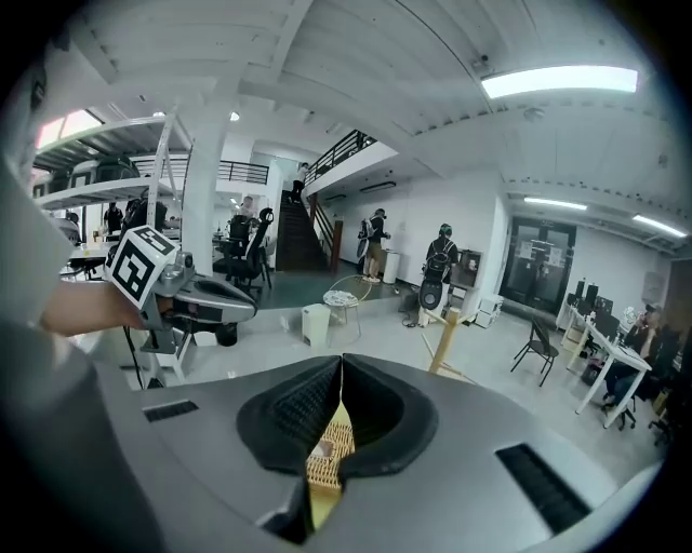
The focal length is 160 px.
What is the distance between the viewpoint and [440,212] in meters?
2.840

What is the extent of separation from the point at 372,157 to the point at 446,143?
1.323 meters

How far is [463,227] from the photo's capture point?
2493 millimetres

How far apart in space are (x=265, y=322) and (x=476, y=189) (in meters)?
3.822

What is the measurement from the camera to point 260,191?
18.018ft

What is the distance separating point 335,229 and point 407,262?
181.6 cm

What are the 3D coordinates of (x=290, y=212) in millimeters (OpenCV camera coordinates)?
(-1842, -2022, 5084)

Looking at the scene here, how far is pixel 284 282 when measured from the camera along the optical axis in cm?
270.0

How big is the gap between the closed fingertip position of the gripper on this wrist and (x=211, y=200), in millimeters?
1691

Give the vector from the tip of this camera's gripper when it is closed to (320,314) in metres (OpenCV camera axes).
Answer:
(-0.251, 0.377, 1.521)

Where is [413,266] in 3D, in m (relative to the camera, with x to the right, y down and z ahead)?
(1.484, -0.147, 3.415)

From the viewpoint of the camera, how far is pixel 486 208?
212.1 centimetres

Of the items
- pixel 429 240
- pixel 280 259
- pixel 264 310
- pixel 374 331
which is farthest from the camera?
pixel 280 259

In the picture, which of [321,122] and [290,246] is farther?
[321,122]

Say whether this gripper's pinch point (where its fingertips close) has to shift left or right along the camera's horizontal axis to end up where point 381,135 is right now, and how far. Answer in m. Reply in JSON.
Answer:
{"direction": "right", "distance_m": 0.475}

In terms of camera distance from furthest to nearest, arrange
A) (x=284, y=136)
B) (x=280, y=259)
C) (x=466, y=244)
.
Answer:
1. (x=284, y=136)
2. (x=280, y=259)
3. (x=466, y=244)

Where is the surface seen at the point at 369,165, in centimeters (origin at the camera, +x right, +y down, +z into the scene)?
(44.8, -204.8, 277.0)

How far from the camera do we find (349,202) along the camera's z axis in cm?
540.6

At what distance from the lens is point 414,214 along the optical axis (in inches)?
132.00

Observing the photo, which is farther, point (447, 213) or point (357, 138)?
point (357, 138)

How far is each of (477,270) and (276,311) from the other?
3039 millimetres

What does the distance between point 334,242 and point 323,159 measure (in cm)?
361.7

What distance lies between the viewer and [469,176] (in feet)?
7.435

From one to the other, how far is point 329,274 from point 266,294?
170.8cm

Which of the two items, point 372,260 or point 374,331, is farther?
point 372,260

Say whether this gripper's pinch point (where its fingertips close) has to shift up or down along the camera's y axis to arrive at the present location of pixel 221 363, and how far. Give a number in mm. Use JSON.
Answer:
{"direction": "down", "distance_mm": 757}

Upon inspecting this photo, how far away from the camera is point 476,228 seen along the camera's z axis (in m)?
2.299
